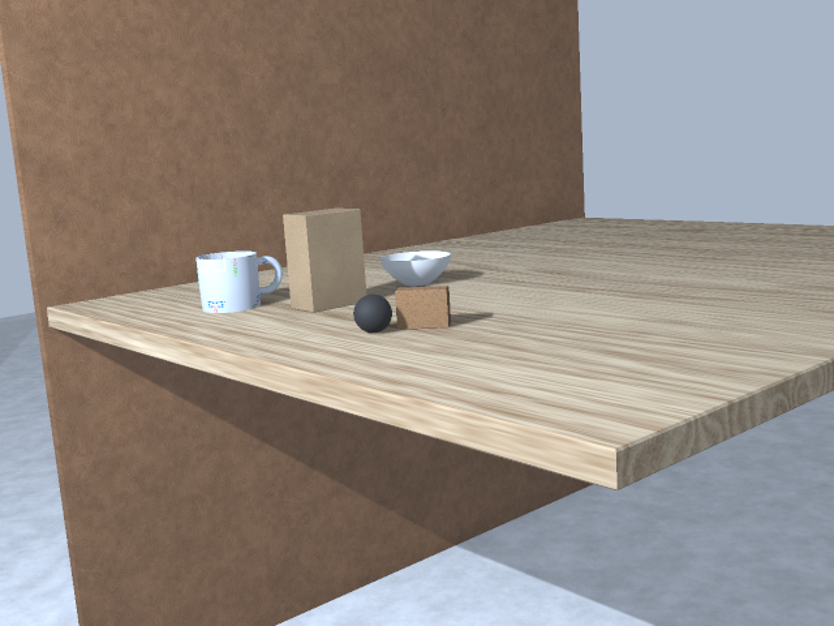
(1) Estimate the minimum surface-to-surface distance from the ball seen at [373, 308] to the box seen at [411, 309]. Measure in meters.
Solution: 0.005 m
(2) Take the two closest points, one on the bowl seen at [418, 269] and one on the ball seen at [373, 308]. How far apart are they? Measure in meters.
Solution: 0.257 m
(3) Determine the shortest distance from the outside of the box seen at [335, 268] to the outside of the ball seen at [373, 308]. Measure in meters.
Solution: 0.147 m
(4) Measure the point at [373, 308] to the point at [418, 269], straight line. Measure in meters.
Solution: 0.301 m
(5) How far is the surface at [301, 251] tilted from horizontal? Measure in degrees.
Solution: 90°
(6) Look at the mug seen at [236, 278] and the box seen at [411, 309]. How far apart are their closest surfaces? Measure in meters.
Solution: 0.260 m
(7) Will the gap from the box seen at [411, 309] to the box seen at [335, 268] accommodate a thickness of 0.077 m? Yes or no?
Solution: Yes
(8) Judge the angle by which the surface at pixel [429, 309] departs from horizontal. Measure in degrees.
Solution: 90°
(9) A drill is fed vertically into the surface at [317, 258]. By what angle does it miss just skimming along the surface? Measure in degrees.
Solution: 0°
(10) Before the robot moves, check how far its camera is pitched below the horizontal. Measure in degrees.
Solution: 11°
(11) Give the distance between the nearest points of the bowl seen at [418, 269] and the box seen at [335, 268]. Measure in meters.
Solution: 0.079 m
